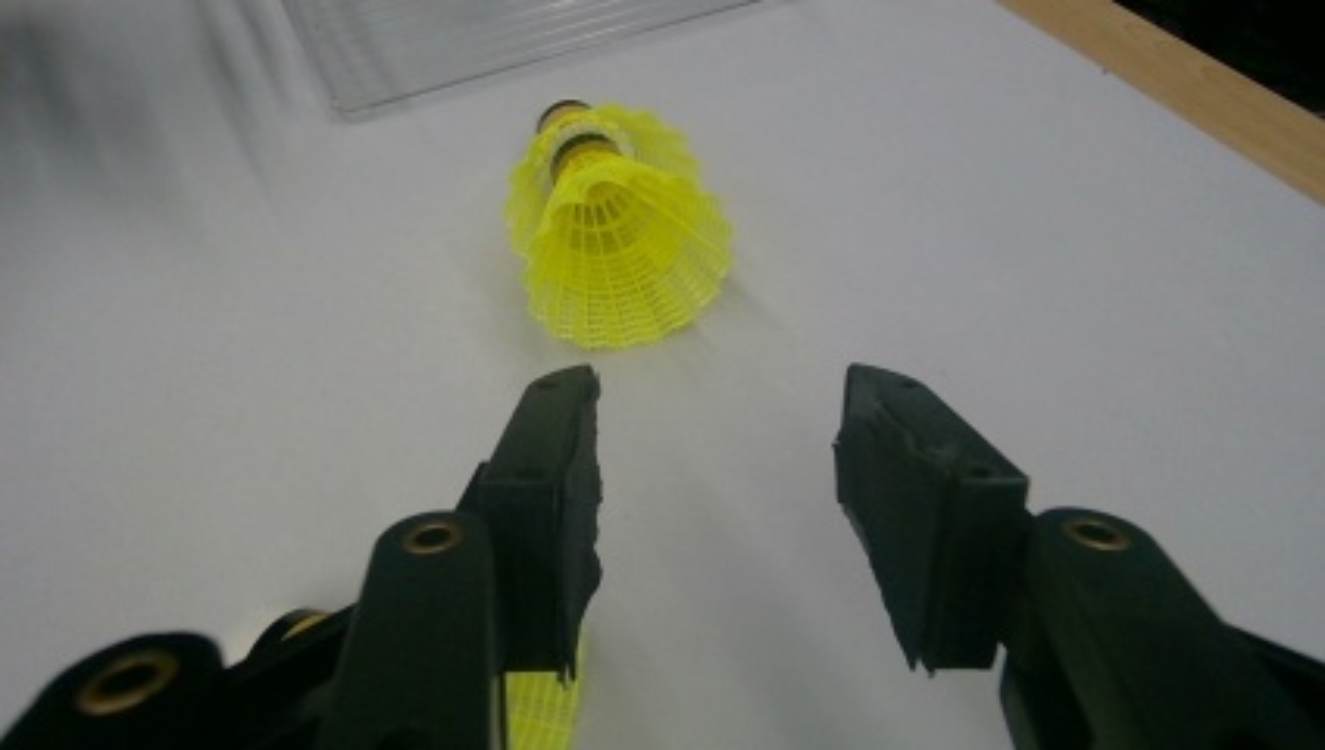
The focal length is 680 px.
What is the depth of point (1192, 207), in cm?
27.4
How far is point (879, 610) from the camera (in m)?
0.185
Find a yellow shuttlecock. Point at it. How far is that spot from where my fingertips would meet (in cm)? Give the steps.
Where the fingertips would meet: at (714, 414), depth ≈ 11.2 cm
Yellow shuttlecock: at (620, 226), depth ≈ 23.8 cm
Ahead = object depth − fingertip depth = 23.8 − 11.2 = 12.6 cm
Right of the fingertips ≈ -2.3 cm
Down from the fingertips ≈ -5.8 cm
Distance = √(ahead² + right² + down²) = √(12.6² + (-2.3)² + (-5.8)²) = 14.1 cm
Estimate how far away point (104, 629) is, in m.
0.177
